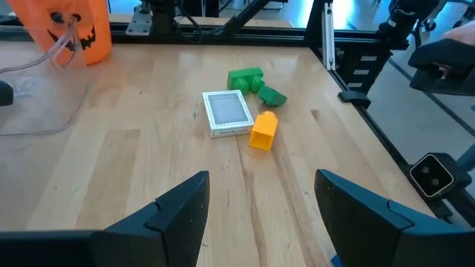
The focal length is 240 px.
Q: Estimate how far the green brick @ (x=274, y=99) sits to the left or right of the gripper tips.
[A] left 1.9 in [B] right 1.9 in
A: [B]
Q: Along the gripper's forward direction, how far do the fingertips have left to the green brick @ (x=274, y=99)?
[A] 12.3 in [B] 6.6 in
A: [A]
